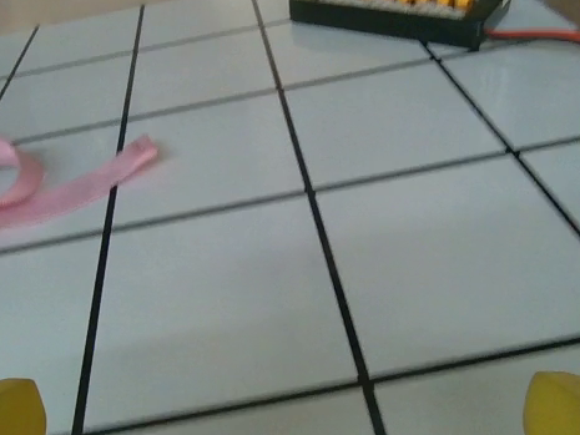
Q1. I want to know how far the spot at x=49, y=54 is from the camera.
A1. 39.4 cm, roughly.

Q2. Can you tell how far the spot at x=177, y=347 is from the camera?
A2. Approximately 18.4 cm.

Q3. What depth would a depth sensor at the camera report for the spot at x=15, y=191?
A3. The depth is 25.1 cm.

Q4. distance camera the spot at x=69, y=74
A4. 36.3 cm from the camera.

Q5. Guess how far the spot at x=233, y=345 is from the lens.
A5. Around 18.2 cm.

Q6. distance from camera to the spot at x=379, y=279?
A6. Around 19.6 cm.

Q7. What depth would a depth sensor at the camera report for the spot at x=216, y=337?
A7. 18.5 cm from the camera.

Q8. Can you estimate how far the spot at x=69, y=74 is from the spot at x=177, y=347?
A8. roughly 26.8 cm

